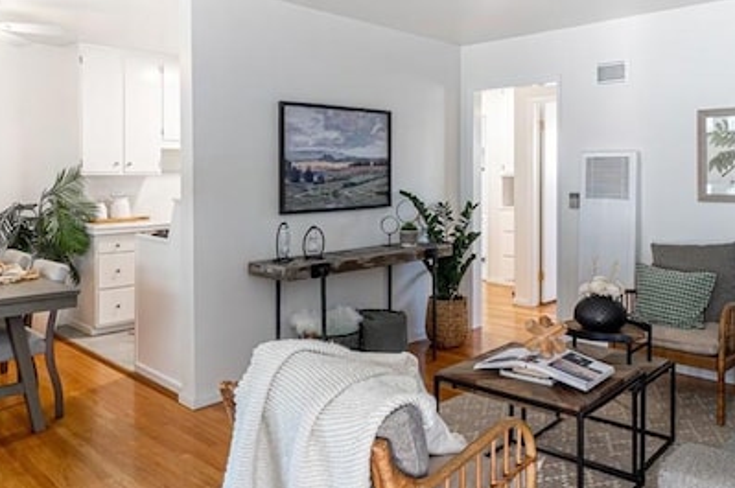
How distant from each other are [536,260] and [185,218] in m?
3.99

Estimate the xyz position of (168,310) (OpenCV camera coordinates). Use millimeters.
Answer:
(-1255, 408, 4031)

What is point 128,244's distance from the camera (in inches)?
218

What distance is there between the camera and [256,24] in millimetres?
3858

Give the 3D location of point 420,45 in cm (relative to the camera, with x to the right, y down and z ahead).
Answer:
(44, -165, 499)

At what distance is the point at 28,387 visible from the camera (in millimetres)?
3439

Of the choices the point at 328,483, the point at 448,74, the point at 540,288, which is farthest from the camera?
the point at 540,288

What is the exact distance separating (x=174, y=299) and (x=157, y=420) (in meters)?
0.73

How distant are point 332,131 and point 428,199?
3.99 ft

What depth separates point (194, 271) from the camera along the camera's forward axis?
3.71 metres

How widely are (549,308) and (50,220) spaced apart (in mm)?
4740

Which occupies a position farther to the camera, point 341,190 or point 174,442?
point 341,190

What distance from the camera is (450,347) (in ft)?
16.3

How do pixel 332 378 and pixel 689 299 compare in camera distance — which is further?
pixel 689 299

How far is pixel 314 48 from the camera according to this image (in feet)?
13.8

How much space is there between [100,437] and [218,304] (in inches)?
36.2

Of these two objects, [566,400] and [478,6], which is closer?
[566,400]

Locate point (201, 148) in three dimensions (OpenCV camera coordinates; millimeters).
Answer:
(-973, -570, 3648)

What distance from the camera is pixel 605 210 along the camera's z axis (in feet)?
14.8

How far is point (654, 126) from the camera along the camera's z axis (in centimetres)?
425

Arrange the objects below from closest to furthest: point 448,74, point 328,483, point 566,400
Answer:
point 328,483 → point 566,400 → point 448,74

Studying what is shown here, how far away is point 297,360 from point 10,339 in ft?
7.96

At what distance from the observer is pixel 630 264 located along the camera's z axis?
4371 mm
